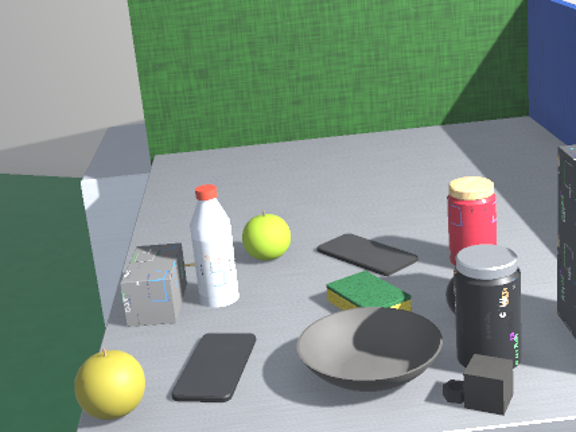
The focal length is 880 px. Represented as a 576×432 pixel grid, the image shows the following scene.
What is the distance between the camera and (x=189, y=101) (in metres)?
1.967

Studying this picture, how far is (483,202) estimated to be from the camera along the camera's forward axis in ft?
4.115

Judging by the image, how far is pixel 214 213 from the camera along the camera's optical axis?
122.4cm

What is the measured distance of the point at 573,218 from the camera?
104.2cm

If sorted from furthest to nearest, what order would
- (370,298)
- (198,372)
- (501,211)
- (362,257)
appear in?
1. (501,211)
2. (362,257)
3. (370,298)
4. (198,372)

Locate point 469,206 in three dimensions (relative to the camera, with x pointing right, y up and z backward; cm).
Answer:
(25.8, 1.3, -125.5)

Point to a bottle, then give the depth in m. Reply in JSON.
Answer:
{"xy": [213, 250], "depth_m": 1.231}

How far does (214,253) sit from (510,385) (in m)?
0.450

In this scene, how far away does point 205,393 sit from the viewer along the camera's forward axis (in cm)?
104.0

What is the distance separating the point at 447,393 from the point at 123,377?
0.360 m

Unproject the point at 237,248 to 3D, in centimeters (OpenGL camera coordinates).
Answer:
(-8.3, -5.3, -145.6)

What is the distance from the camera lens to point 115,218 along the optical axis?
2237 millimetres

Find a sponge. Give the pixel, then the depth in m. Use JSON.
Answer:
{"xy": [366, 292], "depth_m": 1.202}

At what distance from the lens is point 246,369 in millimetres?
1098

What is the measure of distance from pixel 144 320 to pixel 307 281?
0.809ft

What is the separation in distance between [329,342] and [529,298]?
0.296 meters

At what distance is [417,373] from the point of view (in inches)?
39.03

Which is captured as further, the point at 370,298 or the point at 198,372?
the point at 370,298

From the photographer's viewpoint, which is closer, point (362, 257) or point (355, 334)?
point (355, 334)
